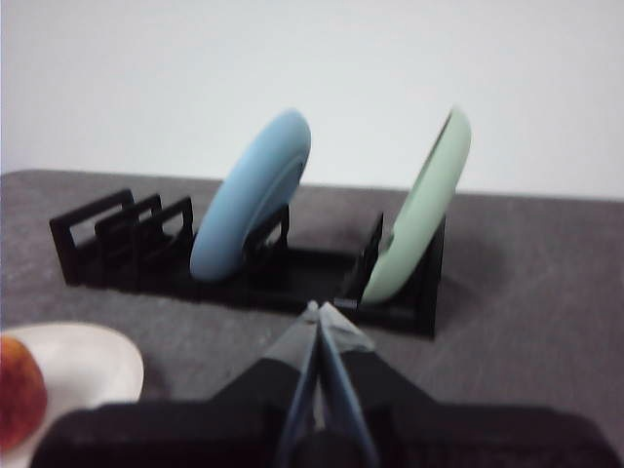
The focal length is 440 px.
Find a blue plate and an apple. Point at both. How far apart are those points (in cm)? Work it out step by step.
Blue plate: at (249, 200), depth ≈ 37.1 cm
Apple: at (19, 395), depth ≈ 27.4 cm
Difference in the image plane ≈ 18.1 cm
Depth difference = 37.1 - 27.4 = 9.7 cm
Distance = sqrt(difference in the image plane^2 + depth difference^2) = sqrt(18.1^2 + 9.7^2) = 20.5 cm
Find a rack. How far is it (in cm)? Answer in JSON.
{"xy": [245, 264], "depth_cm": 43.4}
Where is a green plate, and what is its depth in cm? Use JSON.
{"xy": [419, 209], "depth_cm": 33.5}
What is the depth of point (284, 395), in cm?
8.2
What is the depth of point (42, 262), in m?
0.546
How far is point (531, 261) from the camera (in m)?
0.510
